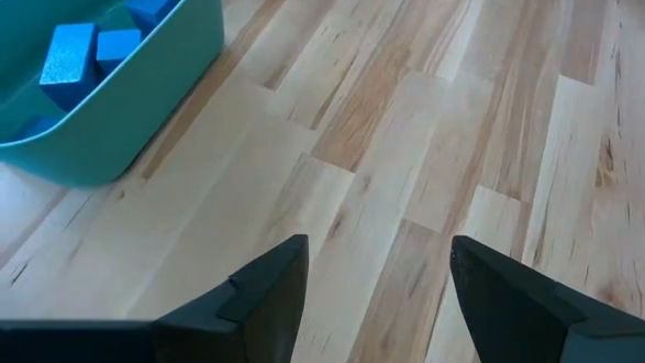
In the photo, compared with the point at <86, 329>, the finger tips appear higher.
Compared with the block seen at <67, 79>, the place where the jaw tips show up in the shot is lower.
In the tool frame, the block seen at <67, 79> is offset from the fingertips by 20.9 centimetres to the left, 4.5 centimetres up and 15.8 centimetres forward.
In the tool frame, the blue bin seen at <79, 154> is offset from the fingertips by 16.8 centimetres to the left, 0.6 centimetres up and 10.0 centimetres forward.
